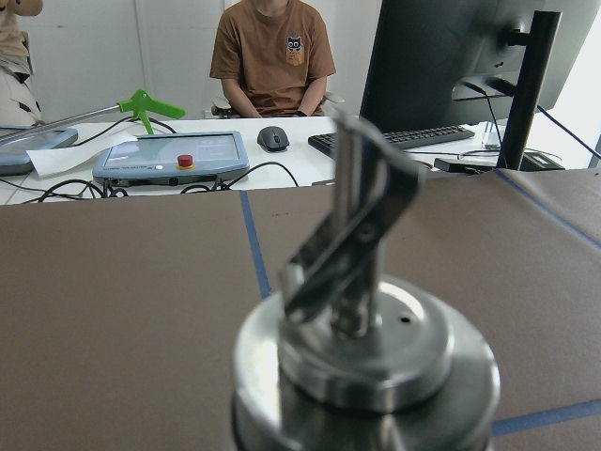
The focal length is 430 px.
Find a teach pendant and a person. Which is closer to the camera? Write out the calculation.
Teach pendant: pixel (174, 160), depth ~ 88.2 cm
Person: pixel (273, 56), depth ~ 185.2 cm
Depths: 88.2 < 185.2
Closer to the camera: teach pendant
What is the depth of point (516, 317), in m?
0.398
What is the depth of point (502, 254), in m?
0.491
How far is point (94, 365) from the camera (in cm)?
32.8
